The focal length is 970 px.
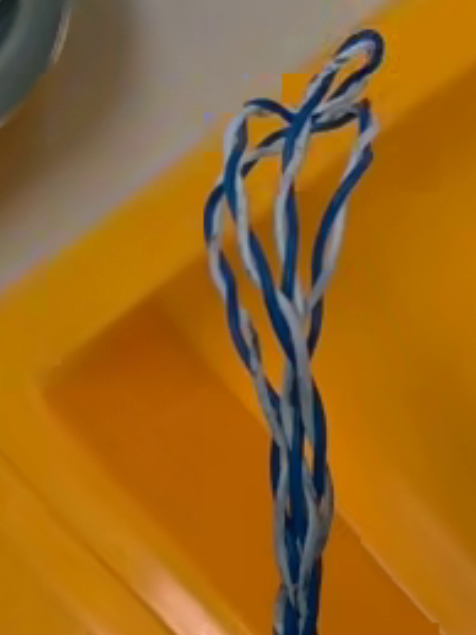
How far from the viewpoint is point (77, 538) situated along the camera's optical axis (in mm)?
208

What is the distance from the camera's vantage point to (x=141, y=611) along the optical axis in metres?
0.214

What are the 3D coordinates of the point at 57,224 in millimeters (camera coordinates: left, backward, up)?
(46, -253, 24)

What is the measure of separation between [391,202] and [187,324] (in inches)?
2.46

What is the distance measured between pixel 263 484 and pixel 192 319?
0.152 ft

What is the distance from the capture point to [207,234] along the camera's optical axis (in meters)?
0.176

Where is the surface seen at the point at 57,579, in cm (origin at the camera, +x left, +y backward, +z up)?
(3.8, -21.3, -5.5)

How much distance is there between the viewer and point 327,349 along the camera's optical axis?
0.257m

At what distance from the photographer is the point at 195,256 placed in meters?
0.181

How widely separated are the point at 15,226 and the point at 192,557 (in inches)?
3.88

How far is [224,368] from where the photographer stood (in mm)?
263

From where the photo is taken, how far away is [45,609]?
0.300m

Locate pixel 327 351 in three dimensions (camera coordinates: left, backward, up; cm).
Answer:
(-2.4, -25.7, -0.9)

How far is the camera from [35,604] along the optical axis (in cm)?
30.0

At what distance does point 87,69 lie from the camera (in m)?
0.236

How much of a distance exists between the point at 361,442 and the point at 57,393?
9.7cm
